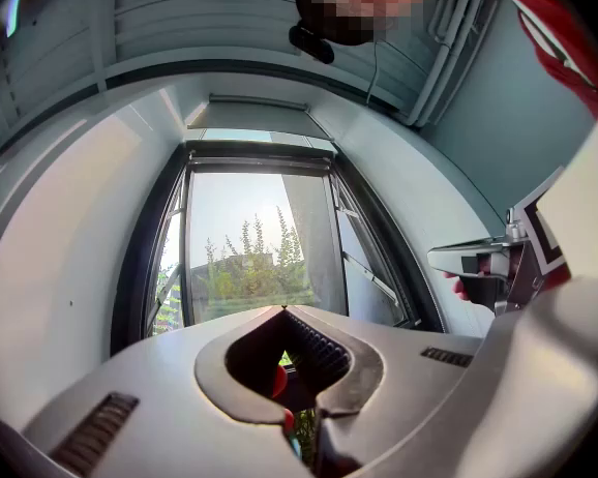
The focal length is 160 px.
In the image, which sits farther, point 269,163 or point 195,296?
point 269,163

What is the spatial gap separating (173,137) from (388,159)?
2.593 ft

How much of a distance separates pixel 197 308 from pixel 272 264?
0.35 metres

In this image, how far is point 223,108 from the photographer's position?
73.9 cm

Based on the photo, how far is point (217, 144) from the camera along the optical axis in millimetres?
536

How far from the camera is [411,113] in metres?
1.09

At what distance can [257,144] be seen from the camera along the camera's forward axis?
1.937ft

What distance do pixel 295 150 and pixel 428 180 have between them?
0.54m

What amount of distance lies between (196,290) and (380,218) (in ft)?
2.40

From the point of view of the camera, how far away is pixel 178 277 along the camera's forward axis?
0.47m

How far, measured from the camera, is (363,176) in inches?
24.56

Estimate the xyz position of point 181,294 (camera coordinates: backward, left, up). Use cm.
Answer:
(-47.6, 42.6, -21.0)

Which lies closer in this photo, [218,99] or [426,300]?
[426,300]

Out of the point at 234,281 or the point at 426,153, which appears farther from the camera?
the point at 234,281

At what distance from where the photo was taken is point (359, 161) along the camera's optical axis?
63.9cm

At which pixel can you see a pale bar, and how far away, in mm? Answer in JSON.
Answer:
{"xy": [258, 160], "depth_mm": 616}

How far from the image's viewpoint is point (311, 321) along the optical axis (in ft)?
0.29

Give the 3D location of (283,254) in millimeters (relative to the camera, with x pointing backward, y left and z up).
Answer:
(-665, 64, -65)
